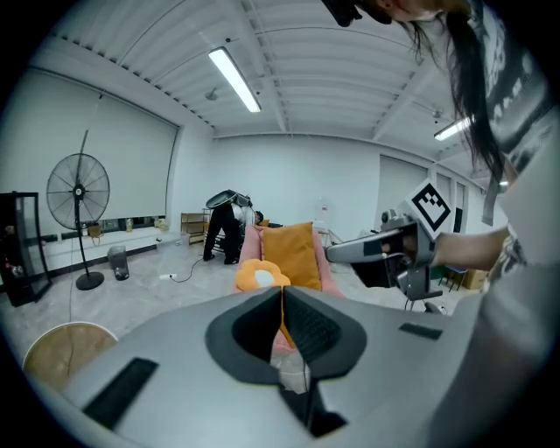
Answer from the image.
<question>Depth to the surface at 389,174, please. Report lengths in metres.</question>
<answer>approx. 2.322 m</answer>
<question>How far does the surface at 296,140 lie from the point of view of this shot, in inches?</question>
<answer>approx. 103.2 in</answer>
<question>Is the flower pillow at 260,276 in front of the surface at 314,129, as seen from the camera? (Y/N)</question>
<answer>Y</answer>
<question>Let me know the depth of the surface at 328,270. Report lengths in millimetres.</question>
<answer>approx. 865 mm</answer>
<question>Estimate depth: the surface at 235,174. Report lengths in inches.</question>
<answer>approx. 115.8 in</answer>
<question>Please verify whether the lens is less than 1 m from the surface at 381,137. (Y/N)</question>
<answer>N</answer>
